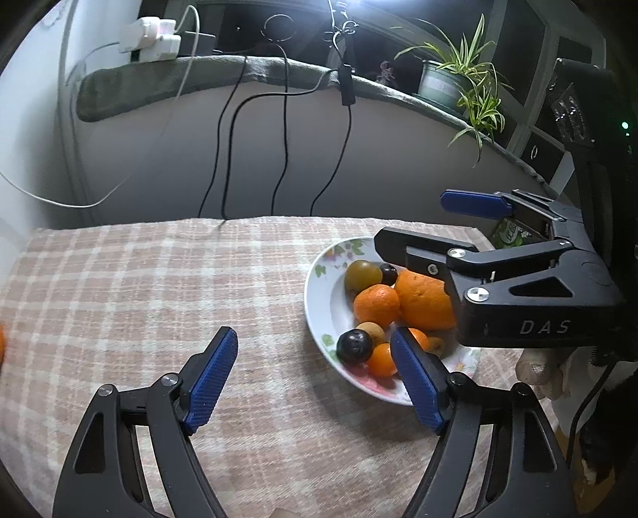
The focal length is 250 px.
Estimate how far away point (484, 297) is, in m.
0.062
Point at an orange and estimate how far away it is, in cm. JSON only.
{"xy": [377, 303], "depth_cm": 19.2}
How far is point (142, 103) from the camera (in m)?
0.236
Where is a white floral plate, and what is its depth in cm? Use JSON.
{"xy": [329, 306], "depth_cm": 20.3}
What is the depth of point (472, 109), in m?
0.292
